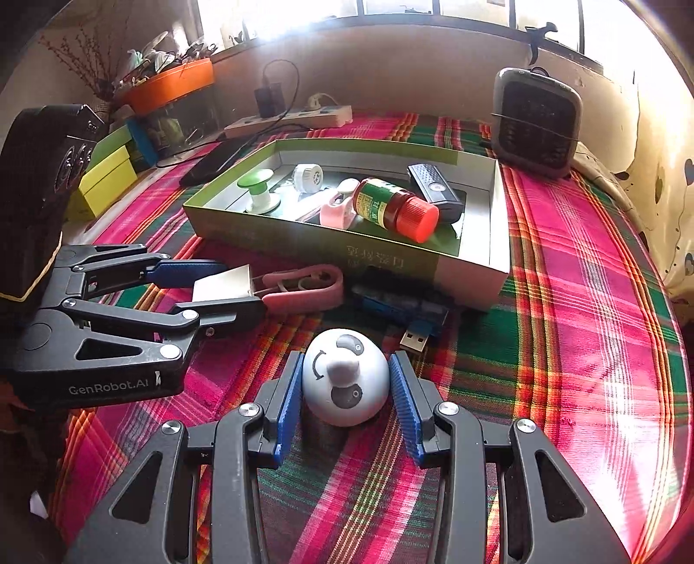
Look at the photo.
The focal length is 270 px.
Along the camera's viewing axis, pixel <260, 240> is 0.176 meters out.
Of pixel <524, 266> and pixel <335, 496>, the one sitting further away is pixel <524, 266>.
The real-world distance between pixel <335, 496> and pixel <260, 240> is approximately 0.160 meters.
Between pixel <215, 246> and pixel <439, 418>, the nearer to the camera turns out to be pixel <439, 418>.
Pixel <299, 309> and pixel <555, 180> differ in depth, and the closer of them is pixel <299, 309>.
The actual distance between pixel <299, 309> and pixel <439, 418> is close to 0.098 meters.
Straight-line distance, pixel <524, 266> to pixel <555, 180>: 0.211 meters.
